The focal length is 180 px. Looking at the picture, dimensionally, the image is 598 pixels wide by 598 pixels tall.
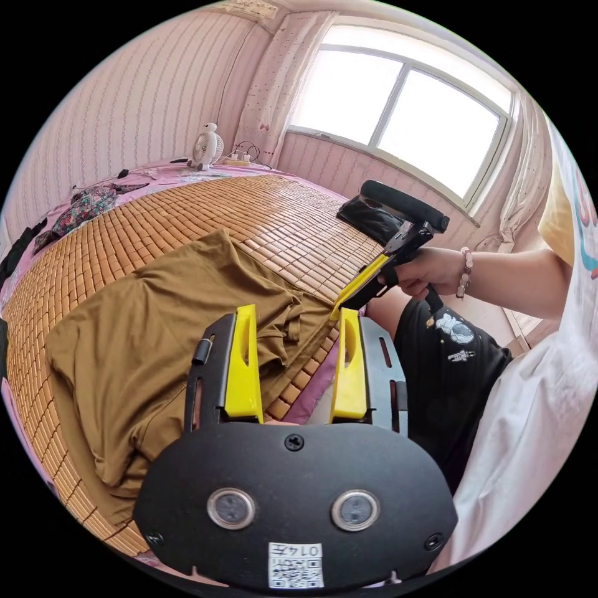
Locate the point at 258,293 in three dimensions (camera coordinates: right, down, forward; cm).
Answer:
(-7.7, -2.0, 29.6)

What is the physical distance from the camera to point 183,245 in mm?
319

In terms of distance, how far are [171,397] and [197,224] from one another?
0.437m

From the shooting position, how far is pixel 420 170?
1035 mm

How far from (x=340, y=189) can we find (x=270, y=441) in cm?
186.5

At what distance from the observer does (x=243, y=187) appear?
0.686 meters

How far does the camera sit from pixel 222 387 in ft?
0.217

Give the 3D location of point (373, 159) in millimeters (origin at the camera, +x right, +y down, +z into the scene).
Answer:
(630, -1293, 1161)

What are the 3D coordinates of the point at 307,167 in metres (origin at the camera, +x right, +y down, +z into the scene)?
(0.050, -1.410, 1.476)

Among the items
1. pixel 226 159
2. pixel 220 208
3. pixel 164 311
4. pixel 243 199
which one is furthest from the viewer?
pixel 226 159

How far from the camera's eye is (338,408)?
0.204ft

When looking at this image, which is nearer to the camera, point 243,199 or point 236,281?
point 236,281

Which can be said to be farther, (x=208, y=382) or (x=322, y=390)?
(x=322, y=390)

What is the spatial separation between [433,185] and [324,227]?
1.366 meters

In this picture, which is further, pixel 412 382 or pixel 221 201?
pixel 221 201

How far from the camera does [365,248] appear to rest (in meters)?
0.565

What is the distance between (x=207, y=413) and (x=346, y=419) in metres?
0.056

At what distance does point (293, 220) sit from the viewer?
0.546 metres

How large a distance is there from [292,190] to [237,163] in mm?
672

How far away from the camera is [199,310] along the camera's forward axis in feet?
0.781

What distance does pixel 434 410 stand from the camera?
0.628 feet

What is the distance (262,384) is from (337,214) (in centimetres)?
71.4

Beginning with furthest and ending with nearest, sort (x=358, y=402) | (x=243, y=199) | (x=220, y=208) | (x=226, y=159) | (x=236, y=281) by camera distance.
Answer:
(x=226, y=159) > (x=243, y=199) > (x=220, y=208) > (x=236, y=281) > (x=358, y=402)
